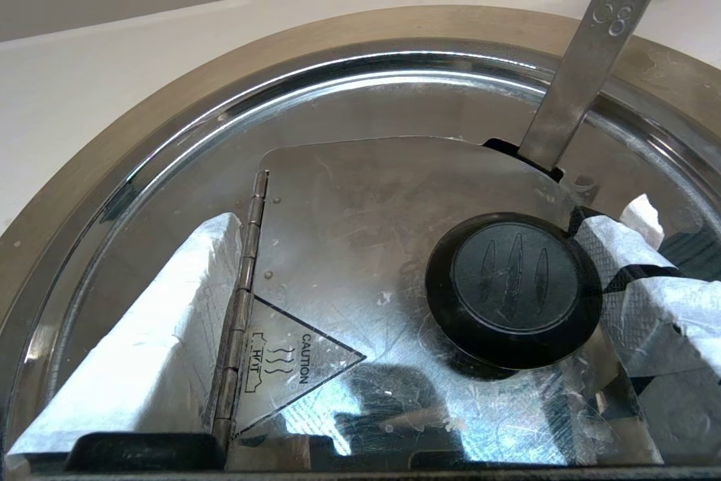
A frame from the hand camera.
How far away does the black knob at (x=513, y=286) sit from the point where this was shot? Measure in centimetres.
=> 10.6 cm.
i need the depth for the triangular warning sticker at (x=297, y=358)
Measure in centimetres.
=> 11.7 cm.
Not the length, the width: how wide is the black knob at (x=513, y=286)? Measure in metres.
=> 0.041 m.
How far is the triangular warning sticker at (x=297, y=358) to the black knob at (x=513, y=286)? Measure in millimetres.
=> 60 mm.
